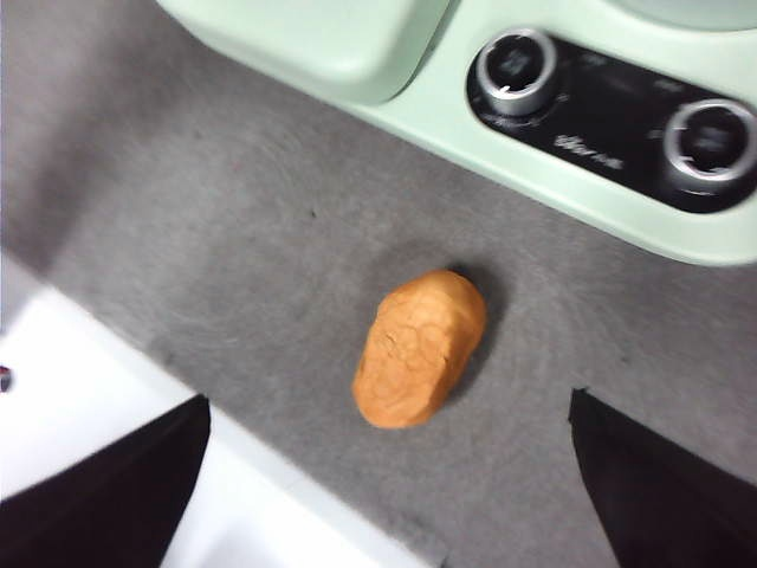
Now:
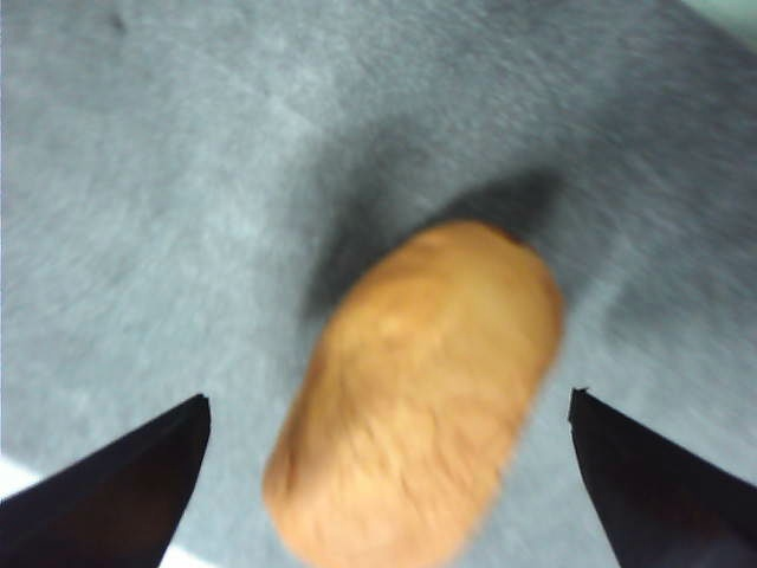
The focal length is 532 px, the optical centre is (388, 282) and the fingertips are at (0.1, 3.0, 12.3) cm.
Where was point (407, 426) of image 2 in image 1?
[407, 337]
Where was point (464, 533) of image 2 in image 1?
[431, 386]
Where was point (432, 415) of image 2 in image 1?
[416, 331]
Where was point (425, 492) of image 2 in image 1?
[415, 367]
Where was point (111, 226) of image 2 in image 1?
[300, 293]
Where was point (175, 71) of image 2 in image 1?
[332, 229]
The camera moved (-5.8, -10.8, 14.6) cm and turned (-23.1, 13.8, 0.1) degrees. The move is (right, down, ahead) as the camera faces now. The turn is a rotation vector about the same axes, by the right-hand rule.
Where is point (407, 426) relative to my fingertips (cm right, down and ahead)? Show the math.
In image 1: (407, 337)
Lens distortion: small
With the camera's turn undone = (407, 337) rotated by (23.1, -13.8, -0.1) degrees = (273, 115)
Parallax in y = 115 - 426 = -311 px
Pixels from centre = 115 - 282 = -167 px
Depth = (focal length * move down - pixels from centre * move ahead) / parallax = (532 * (-10.8) - (-167) * 14.6) / (-311) = (-5745.6 - (-2438.2)) / (-311) = -3307.4 / (-311) = 10.6 cm
Right of the camera = (x - centre x) * depth / focal length = (407 - 388) * 10.6 / 532 = 0.4 cm
Down from the camera = (y - centre y) * depth / focal length = (426 - 282) * 10.6 / 532 = 2.9 cm
From the fingertips = (right, down, depth) - fingertips = (0.4, 2.9, 10.6) - (0.1, 3.0, 12.3) = (0.3, -0.1, -1.7) cm
Is that point where the fingertips would close? yes
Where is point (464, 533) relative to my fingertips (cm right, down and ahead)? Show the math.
In image 1: (431, 386)
Lens distortion: small
With the camera's turn undone = (431, 386) rotated by (23.1, -13.8, -0.1) degrees = (300, 167)
Parallax in y = 167 - 533 = -366 px
Pixels from centre = 167 - 282 = -115 px
Depth = (focal length * move down - pixels from centre * move ahead) / parallax = (532 * (-10.8) - (-115) * 14.6) / (-366) = (-5745.6 - (-1679)) / (-366) = -4066.6 / (-366) = 11.1 cm
Right of the camera = (x - centre x) * depth / focal length = (464 - 388) * 11.1 / 532 = 1.6 cm
Down from the camera = (y - centre y) * depth / focal length = (533 - 282) * 11.1 / 532 = 5.2 cm
From the fingertips = (right, down, depth) - fingertips = (1.6, 5.2, 11.1) - (0.1, 3.0, 12.3) = (1.5, 2.2, -1.2) cm
Is that point where the fingertips would close? maybe
